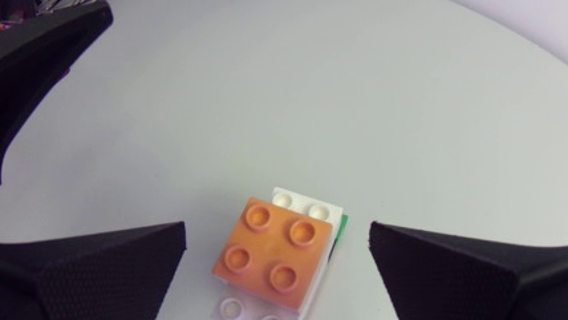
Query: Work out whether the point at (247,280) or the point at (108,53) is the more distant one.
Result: Looks like the point at (108,53).
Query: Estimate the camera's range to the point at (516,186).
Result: The camera is 0.224 metres from the point at (516,186).
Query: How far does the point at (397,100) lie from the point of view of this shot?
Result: It's roughly 0.296 metres from the lens.
